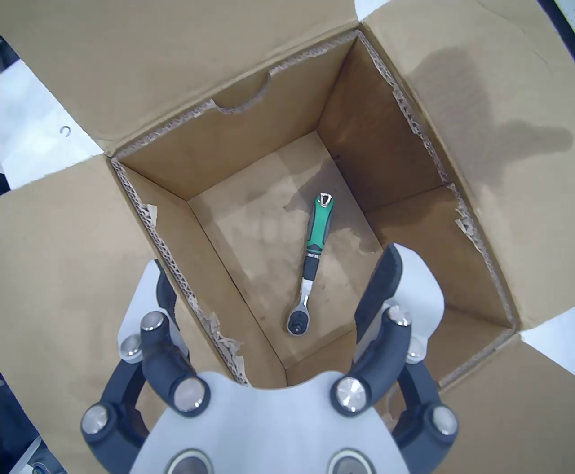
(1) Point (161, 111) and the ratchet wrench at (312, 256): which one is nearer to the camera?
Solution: That's point (161, 111).
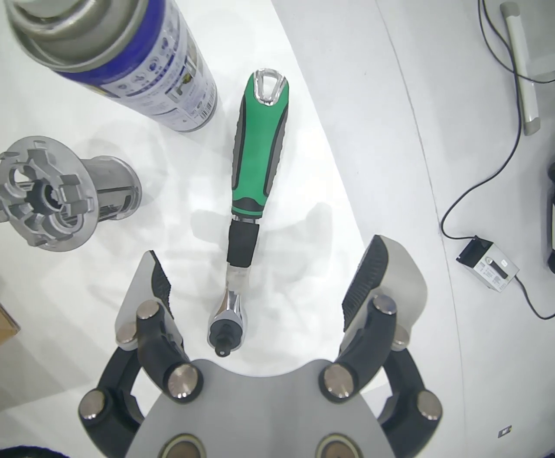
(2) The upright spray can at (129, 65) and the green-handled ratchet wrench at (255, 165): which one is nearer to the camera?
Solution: That's the upright spray can.
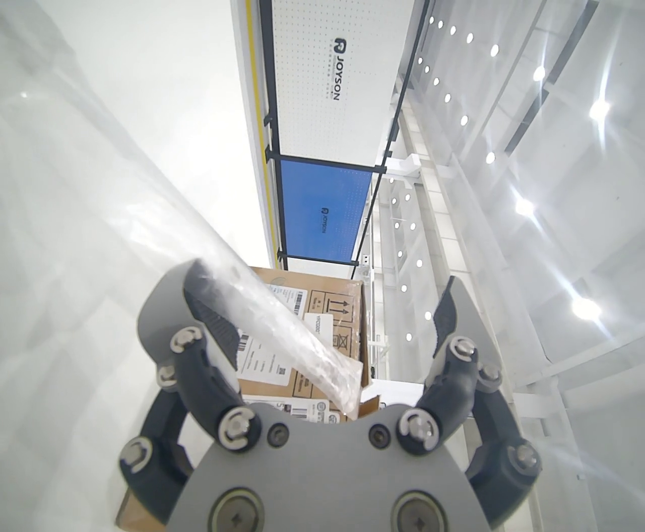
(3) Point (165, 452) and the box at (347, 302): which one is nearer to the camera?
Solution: That's point (165, 452).
